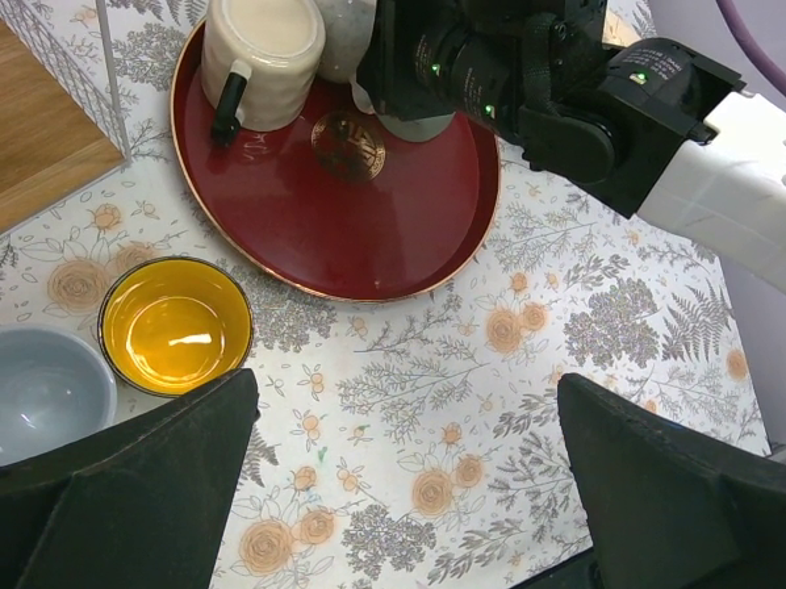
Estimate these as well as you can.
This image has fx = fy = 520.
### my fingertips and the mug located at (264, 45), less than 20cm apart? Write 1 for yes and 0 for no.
0

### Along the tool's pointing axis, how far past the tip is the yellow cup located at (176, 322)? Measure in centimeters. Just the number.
16.2

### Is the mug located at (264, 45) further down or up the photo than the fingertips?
up

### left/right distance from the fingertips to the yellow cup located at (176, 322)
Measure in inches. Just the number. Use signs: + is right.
-6.9

